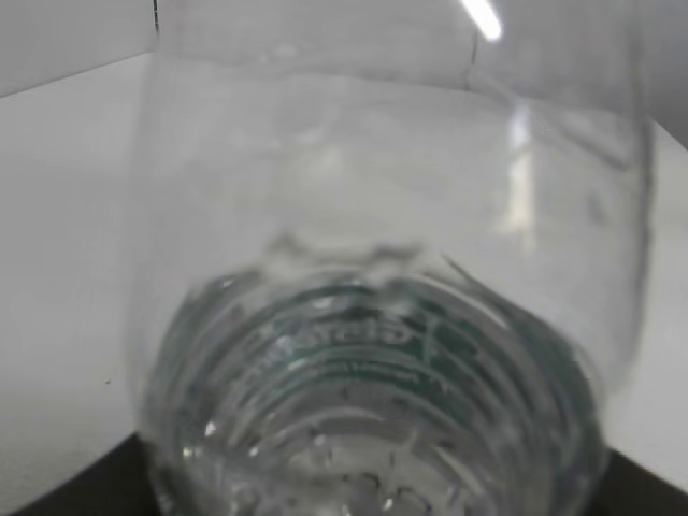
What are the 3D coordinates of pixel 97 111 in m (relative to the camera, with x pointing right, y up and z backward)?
(-0.204, 0.107, -0.441)

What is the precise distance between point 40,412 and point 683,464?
9.32 inches

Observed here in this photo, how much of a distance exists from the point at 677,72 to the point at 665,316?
17.16 inches

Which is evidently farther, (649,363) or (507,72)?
(507,72)

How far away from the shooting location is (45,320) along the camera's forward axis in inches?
8.75

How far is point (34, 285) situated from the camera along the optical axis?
241 mm

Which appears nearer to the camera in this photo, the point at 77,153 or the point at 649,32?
the point at 77,153

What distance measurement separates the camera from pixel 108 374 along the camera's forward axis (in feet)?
0.656

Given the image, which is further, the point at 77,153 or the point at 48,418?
the point at 77,153

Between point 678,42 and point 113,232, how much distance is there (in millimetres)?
607

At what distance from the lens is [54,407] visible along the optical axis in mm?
185

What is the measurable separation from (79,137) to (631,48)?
0.582 metres

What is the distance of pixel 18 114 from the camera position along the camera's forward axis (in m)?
0.415

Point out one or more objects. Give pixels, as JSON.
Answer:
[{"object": "bottle", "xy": [387, 324]}]

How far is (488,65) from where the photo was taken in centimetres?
60.9

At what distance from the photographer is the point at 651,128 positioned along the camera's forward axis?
54.6 cm

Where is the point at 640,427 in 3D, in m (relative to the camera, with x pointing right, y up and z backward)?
(0.120, -0.076, -0.216)

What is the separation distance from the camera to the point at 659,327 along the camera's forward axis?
0.895 ft
